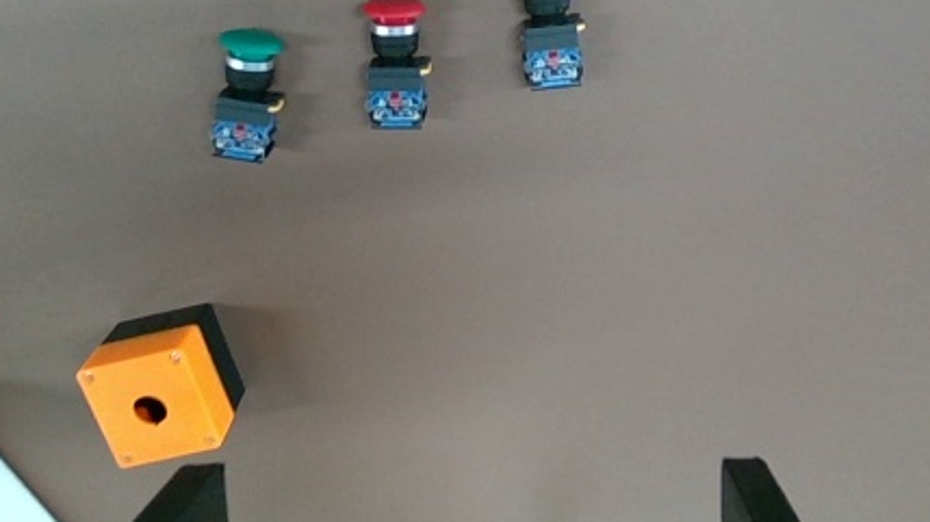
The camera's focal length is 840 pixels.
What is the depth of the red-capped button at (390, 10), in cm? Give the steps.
True size ~ 3.5 cm
Endpoints: (365, 10), (423, 10)
Size in pixels = 423 - 365 = 58 px
Distance = focal length * true size / size in pixels = 840 * 3.5 / 58 = 50.7 cm
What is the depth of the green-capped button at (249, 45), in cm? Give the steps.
True size ~ 3.5 cm
Endpoints: (224, 45), (285, 45)
Size in pixels = 285 - 224 = 61 px
Distance = focal length * true size / size in pixels = 840 * 3.5 / 61 = 48.2 cm
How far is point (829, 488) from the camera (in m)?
0.671
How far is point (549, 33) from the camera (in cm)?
51.2
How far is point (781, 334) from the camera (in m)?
0.621
